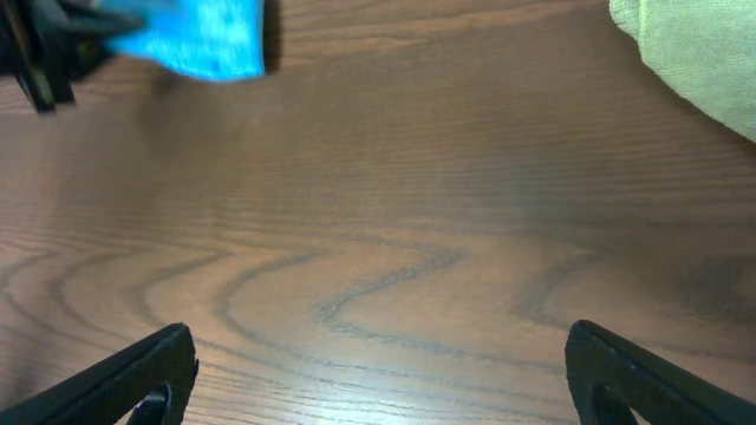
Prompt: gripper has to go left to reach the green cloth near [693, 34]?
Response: no

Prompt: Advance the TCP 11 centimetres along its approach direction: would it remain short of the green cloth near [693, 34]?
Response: yes

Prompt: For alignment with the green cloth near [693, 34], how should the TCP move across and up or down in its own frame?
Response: right: 19.1 centimetres / up: 7.3 centimetres

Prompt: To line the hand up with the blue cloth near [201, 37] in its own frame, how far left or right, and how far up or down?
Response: left: 16.5 centimetres / up: 7.2 centimetres

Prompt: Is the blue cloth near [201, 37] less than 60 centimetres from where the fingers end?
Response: yes

